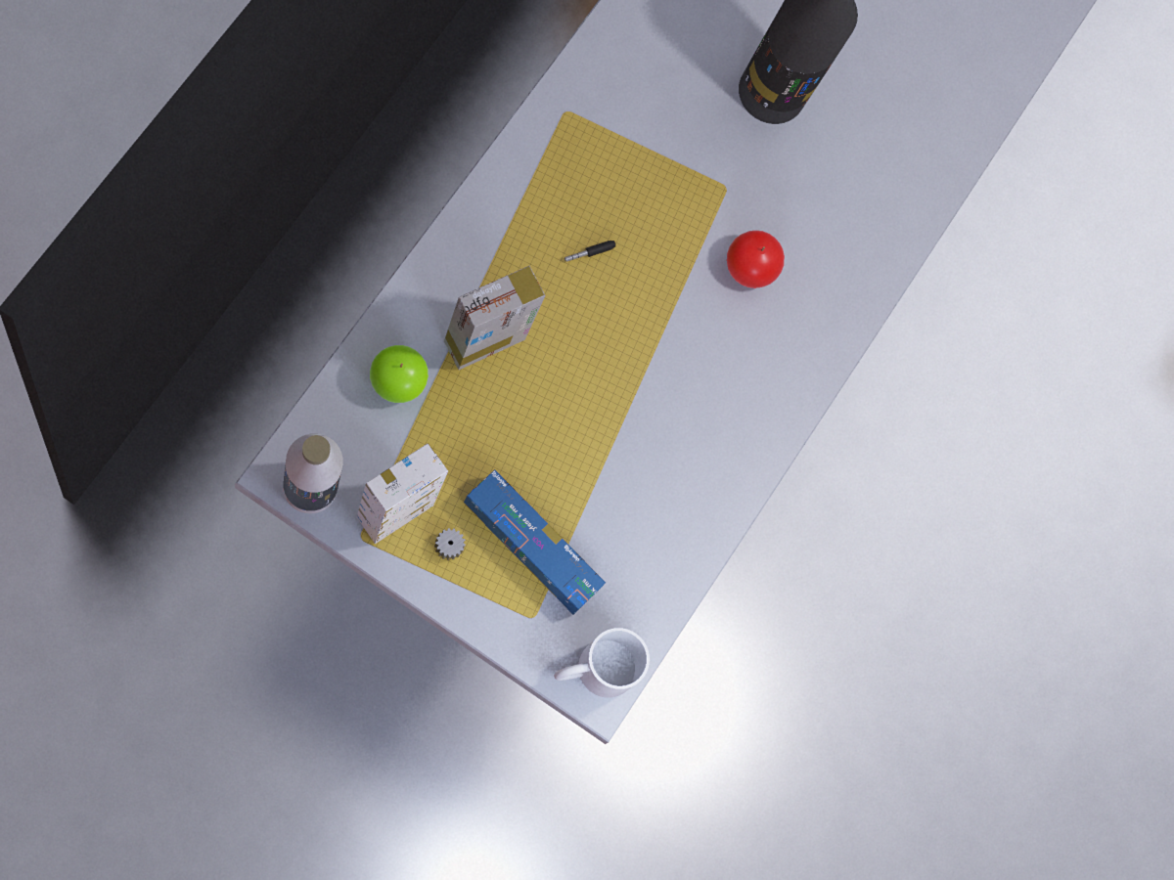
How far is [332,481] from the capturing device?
7.632 ft

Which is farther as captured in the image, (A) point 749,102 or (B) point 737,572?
(B) point 737,572

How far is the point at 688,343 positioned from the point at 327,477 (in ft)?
1.67

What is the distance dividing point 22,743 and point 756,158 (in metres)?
1.43

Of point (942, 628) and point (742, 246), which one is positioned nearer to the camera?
point (742, 246)

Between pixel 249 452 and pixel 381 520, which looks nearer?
pixel 381 520

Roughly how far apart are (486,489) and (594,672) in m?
0.25

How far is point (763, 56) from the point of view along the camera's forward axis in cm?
254.8

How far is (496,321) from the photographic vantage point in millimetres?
2376

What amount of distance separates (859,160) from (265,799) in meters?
1.33

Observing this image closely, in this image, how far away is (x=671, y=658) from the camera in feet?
11.01

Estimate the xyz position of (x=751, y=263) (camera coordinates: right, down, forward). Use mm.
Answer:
(199, -213, 2548)

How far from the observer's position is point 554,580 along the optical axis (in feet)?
7.98

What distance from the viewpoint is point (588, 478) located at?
8.238 feet

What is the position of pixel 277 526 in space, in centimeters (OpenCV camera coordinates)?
(-48.5, 13.6, 330.4)

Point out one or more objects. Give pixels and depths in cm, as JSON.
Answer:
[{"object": "plug", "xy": [593, 250], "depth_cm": 257.1}, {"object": "bottle", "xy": [312, 473], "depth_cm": 230.3}]

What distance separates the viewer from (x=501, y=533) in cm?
244.6

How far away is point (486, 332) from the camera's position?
240.7 cm
